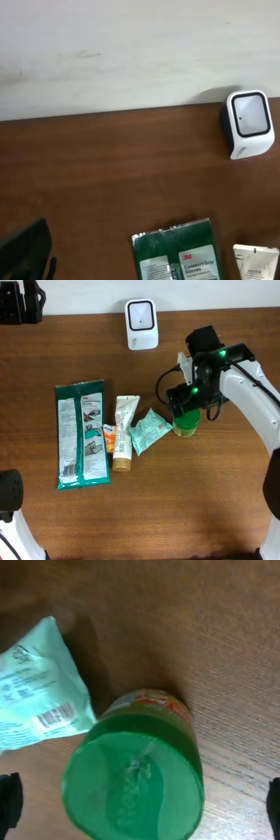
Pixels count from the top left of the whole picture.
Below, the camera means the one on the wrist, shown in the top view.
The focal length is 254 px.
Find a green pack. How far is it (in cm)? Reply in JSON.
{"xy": [175, 253], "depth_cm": 43.6}
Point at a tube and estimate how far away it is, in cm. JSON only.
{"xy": [255, 261], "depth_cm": 42.7}
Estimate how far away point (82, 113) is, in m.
0.54
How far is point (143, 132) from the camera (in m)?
0.54
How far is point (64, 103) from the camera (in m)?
0.50
